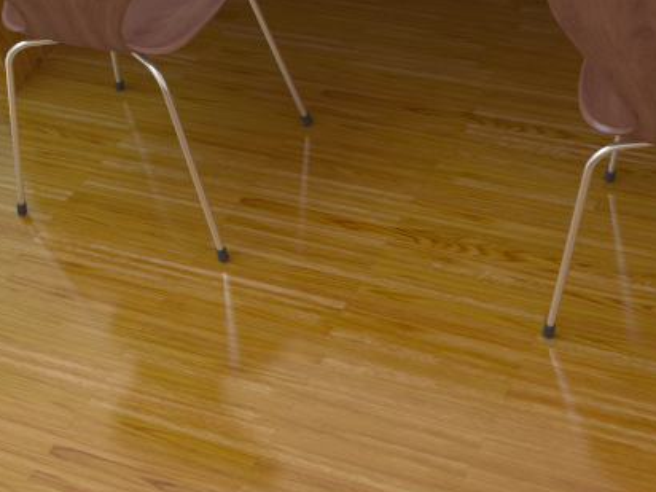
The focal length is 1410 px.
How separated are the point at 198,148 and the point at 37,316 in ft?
1.49

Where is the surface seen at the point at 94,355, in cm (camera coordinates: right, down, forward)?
(-37, 17, 228)

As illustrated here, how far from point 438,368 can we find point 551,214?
37 centimetres

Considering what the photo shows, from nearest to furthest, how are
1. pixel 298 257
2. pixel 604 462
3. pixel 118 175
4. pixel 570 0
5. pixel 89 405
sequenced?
pixel 570 0
pixel 604 462
pixel 89 405
pixel 298 257
pixel 118 175

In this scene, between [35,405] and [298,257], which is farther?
[298,257]

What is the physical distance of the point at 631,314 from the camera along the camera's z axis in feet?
7.22

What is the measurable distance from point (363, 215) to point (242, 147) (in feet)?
0.99

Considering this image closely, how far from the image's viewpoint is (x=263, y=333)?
2266mm

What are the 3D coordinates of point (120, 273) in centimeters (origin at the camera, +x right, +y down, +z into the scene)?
(-35, 5, 240)

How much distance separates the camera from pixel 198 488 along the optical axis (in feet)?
6.81

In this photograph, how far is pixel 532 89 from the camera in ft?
8.53

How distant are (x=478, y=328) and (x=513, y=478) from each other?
28 cm

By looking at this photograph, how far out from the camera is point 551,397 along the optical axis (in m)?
2.11

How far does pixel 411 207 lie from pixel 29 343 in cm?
68

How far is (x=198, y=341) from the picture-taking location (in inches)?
89.5

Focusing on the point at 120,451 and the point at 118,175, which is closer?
the point at 120,451

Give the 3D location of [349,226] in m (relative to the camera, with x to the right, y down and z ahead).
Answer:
(0.04, -0.03, 2.41)

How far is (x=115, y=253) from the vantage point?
2.44m

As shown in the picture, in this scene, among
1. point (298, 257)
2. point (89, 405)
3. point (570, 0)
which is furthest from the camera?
point (298, 257)

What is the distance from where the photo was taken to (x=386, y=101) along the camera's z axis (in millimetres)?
2630

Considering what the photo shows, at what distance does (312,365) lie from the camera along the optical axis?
2.21 meters

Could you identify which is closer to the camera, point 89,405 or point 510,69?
point 89,405

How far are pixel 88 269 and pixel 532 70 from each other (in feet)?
2.96
